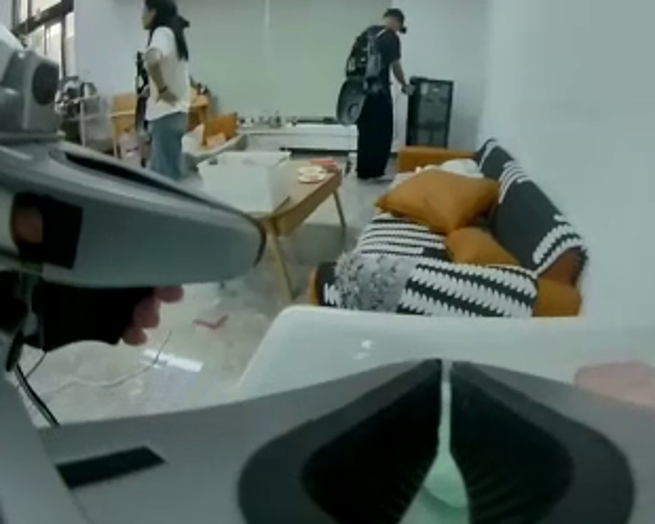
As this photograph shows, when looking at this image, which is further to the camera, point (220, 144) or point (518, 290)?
point (220, 144)

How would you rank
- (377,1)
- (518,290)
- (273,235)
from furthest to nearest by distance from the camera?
(377,1) → (273,235) → (518,290)

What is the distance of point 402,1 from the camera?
2799 millimetres

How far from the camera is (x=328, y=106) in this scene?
3.73 metres

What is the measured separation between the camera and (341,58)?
11.207ft

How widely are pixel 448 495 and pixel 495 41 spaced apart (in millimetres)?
2711

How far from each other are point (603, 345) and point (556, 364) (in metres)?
0.05

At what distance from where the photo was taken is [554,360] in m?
0.21

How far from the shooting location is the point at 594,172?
0.53 m

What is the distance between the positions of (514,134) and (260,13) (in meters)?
3.71

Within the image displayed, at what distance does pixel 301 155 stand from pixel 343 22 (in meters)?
1.69

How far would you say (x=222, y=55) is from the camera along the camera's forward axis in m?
3.83

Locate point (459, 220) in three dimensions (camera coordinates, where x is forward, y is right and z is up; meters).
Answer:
(1.150, 0.502, 0.153)

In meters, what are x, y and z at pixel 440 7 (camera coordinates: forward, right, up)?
(2.631, 1.020, 2.765)

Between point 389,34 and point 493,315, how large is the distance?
266.0cm

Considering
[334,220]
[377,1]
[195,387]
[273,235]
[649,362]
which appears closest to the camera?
[649,362]

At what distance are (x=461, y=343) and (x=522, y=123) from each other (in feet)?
4.52

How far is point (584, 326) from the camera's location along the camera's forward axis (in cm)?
21.7

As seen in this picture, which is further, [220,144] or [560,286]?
[220,144]

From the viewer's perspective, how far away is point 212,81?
4028mm

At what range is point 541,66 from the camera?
2.844 ft

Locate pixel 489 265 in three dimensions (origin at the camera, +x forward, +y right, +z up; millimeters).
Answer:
(751, 409, -19)

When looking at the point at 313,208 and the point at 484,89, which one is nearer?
the point at 313,208
